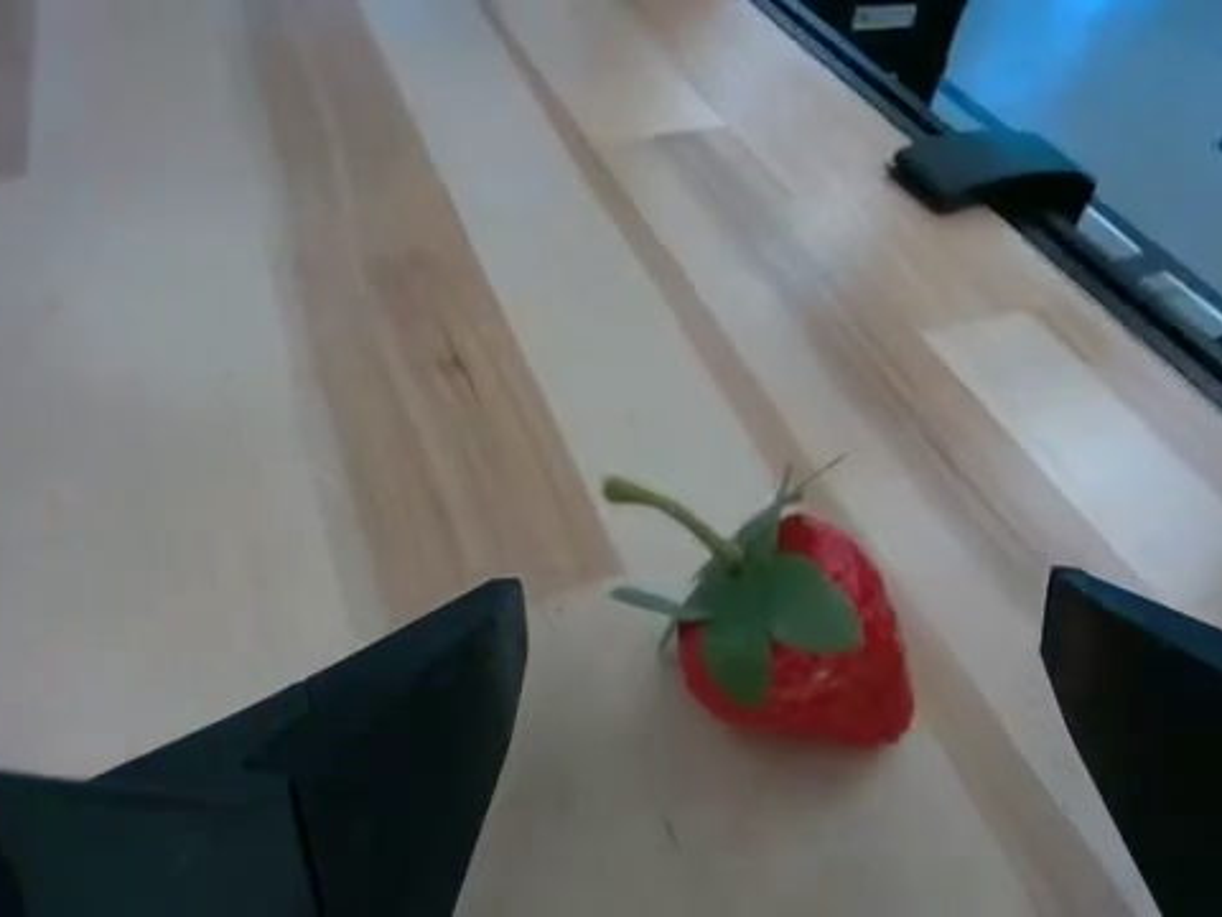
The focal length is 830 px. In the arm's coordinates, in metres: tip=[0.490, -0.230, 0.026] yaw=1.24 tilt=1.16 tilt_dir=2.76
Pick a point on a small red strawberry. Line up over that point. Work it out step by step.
Small red strawberry: at (810, 676)
Where the gripper would land: (779, 611)
Gap right in the picture ≈ 0.003 m
Gap up in the picture ≈ -0.009 m
Picture right, in the arm's axes = (cos(yaw), sin(yaw)) = (cos(1.24), sin(1.24)) = (0.325, 0.946)
Picture up, in the arm's axes = (-sin(yaw), cos(yaw)) = (-0.946, 0.325)
Move = gap right × picture right + gap up × picture up = 0.003 × (0.325, 0.946) + (-0.009) × (-0.946, 0.325) = (0.009, 0.000) m
New position = tip + move = (0.490, -0.230) + (0.009, 0.000) = (0.499, -0.230) m
Length of the move = √(0.009² + 0.000²) = 0.009 m
Lined up before the move (within 0.02 m)? 0.009 < 0.02, so yes
